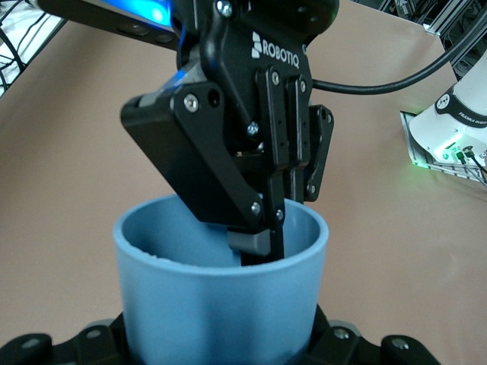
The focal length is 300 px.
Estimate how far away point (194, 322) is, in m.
0.088
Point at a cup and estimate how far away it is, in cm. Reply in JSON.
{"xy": [198, 308], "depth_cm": 8.7}
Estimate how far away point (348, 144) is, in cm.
70.9
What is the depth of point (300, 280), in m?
0.094
